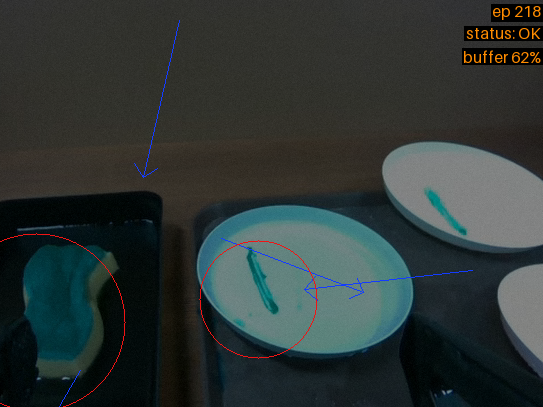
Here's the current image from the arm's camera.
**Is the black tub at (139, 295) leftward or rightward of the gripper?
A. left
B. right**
A.

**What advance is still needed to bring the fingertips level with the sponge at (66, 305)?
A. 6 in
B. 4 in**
A.

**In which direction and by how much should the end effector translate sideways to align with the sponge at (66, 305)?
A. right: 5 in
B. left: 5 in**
B.

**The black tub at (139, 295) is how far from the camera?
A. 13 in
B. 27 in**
A.

